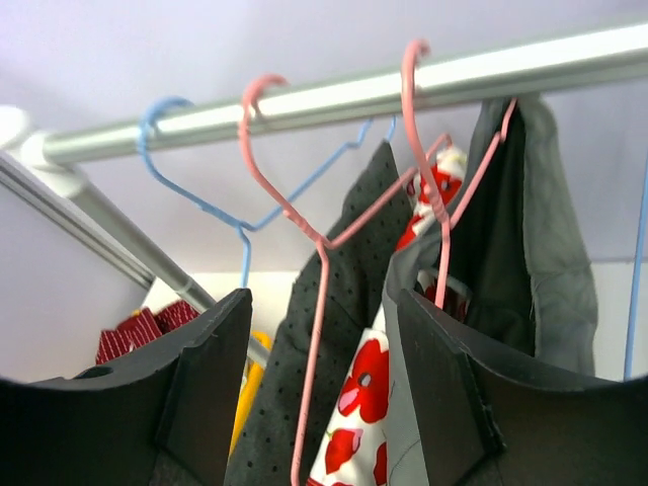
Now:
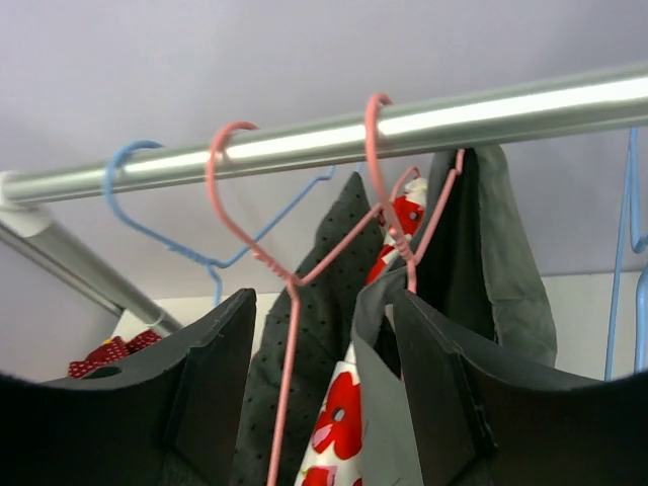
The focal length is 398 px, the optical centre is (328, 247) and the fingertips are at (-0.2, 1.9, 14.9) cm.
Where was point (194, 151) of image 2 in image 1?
[226, 105]
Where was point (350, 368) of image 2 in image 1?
[378, 335]
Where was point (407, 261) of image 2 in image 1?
[439, 225]
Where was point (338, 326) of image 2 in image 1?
[365, 296]
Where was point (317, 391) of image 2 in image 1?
[342, 358]
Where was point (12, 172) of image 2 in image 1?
[50, 130]
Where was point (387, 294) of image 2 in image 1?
[419, 260]
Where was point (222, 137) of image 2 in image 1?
[254, 90]
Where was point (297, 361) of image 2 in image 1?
[324, 328]
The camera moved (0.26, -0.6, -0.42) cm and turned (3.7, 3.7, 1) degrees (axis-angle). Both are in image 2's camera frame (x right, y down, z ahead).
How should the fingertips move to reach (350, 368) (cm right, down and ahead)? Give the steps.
Match in image 1: (378, 335)
Lens distortion: small
With the camera's turn undone = (378, 335) rotated by (-3.7, -3.7, -1) degrees = (354, 361)
Disparity in y = 361 - 368 = -7 px, too small to triangulate
Depth ≈ 31.3 cm
Right of the camera = (x - centre x) × depth / focal length = (350 - 328) × 31.3 / 398 = 1.7 cm
Down from the camera = (y - centre y) × depth / focal length = (368 - 247) × 31.3 / 398 = 9.5 cm
Offset = (right, down, depth) - fingertips = (1.7, 9.5, 31.3) - (-0.2, 1.9, 14.9) = (1.9, 7.6, 16.4) cm
Is that point where the fingertips would close? no
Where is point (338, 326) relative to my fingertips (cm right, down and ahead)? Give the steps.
Match in image 1: (365, 296)
Lens distortion: small
With the camera's turn undone = (365, 296) rotated by (-3.7, -3.7, -1) degrees = (341, 322)
Disparity in y = 322 - 326 = -4 px, too small to triangulate
Depth ≈ 37.4 cm
Right of the camera = (x - centre x) × depth / focal length = (338 - 328) × 37.4 / 398 = 0.9 cm
Down from the camera = (y - centre y) × depth / focal length = (326 - 247) × 37.4 / 398 = 7.4 cm
Offset = (right, down, depth) - fingertips = (0.9, 7.4, 37.4) - (-0.2, 1.9, 14.9) = (1.1, 5.5, 22.5) cm
Is that point where the fingertips would close? no
